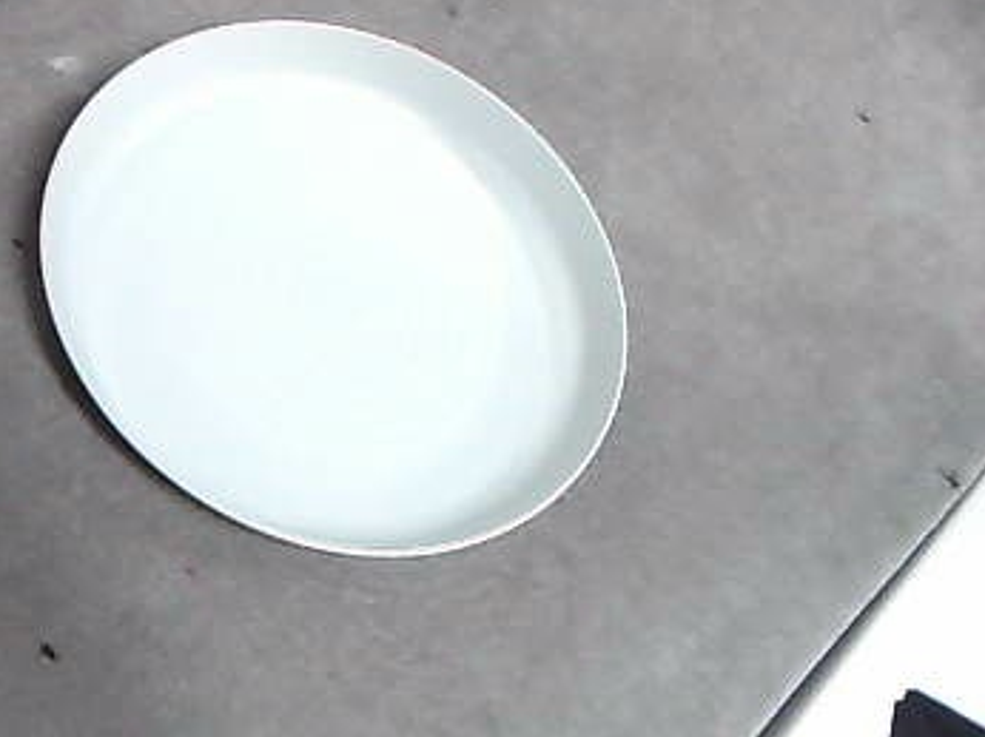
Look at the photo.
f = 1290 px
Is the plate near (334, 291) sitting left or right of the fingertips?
Pretty sure it's left.
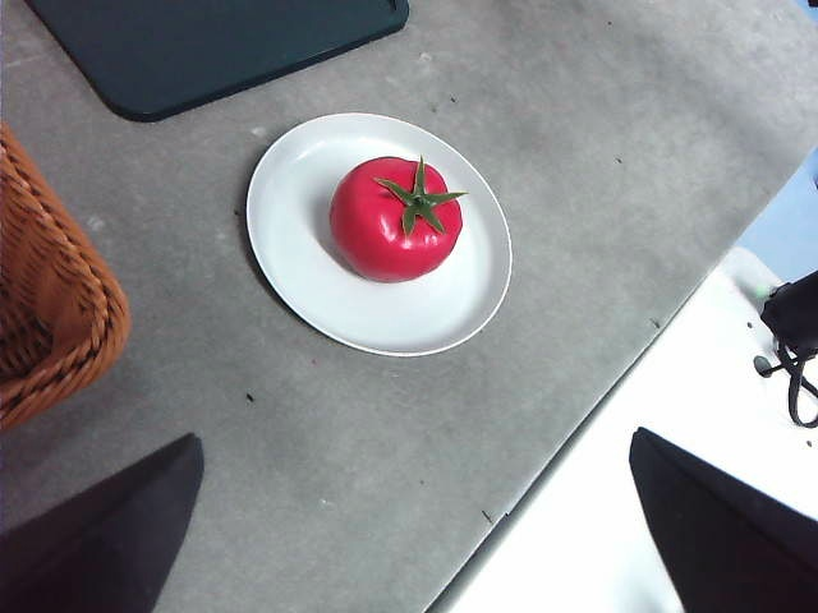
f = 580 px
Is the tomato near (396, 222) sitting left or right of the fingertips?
Pretty sure it's left.
